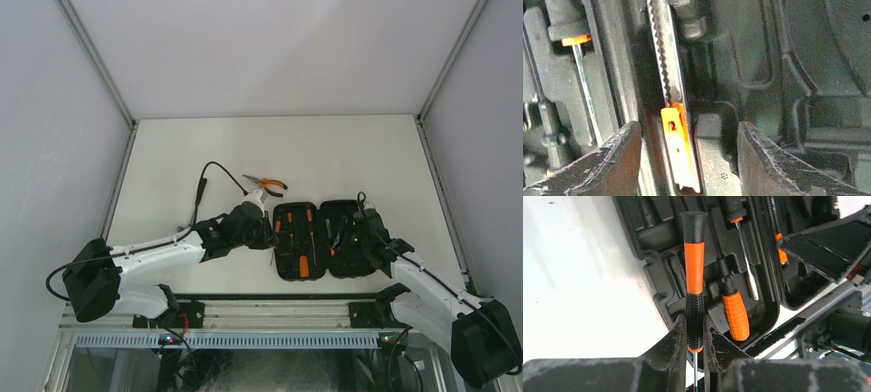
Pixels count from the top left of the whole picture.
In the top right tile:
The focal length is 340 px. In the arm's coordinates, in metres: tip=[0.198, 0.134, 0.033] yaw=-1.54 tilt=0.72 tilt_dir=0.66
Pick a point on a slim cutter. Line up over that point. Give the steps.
Slim cutter: at (660, 37)
Going straight down, the gripper lands at: (688, 126)
Error right in the picture ≈ -0.009 m
Error up in the picture ≈ 0.040 m
Picture right, in the arm's axes = (cos(yaw), sin(yaw)) = (cos(-1.54), sin(-1.54)) = (0.031, -1.000)
Picture up, in the arm's axes = (-sin(yaw), cos(yaw)) = (1.000, 0.031)
Move = error right * picture right + error up * picture up = -0.009 * (0.031, -1.000) + 0.040 * (1.000, 0.031) = (0.040, 0.010) m
Goal = tip + move = (0.198, 0.134) + (0.040, 0.010) = (0.238, 0.144) m
Length of the move = sqrt(0.040^2 + 0.010^2) = 0.041 m
Already lined up (within 0.02 m)? 0.041 >= 0.02, so no
